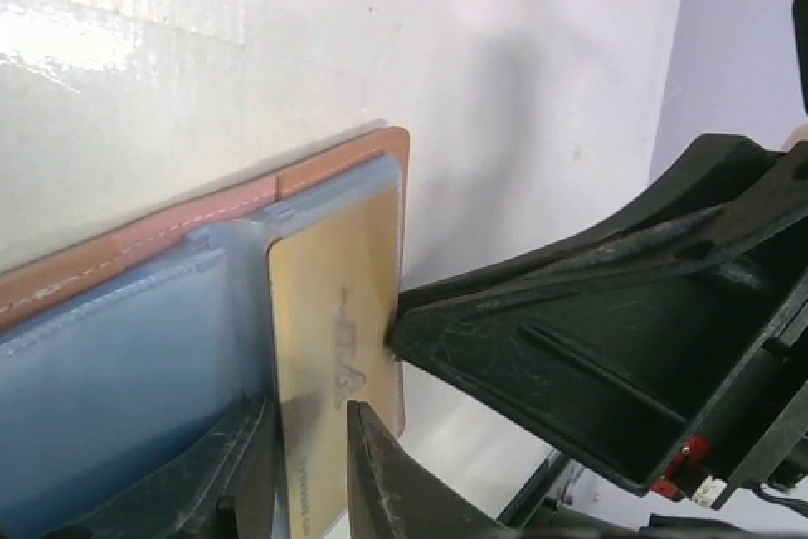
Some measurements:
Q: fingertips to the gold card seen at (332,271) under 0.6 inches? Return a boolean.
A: False
